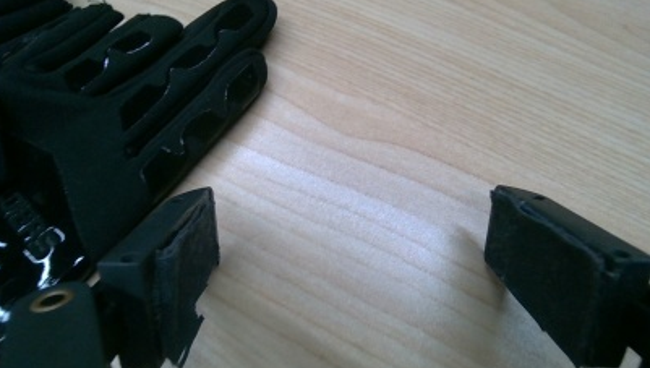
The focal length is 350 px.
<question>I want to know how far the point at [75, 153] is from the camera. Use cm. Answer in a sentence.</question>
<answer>The estimated depth of the point at [75, 153] from the camera is 10.1 centimetres.</answer>
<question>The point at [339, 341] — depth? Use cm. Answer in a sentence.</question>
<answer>From where the picture was taken, the point at [339, 341] is about 9.5 centimetres away.</answer>
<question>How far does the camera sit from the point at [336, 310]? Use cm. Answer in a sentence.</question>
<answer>The camera is separated from the point at [336, 310] by 9.9 centimetres.</answer>
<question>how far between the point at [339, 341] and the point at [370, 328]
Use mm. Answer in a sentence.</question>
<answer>The segment joining the point at [339, 341] and the point at [370, 328] has a length of 9 millimetres.</answer>
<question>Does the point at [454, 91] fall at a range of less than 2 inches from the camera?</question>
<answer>No.</answer>
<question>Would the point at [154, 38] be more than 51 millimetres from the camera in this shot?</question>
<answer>Yes.</answer>
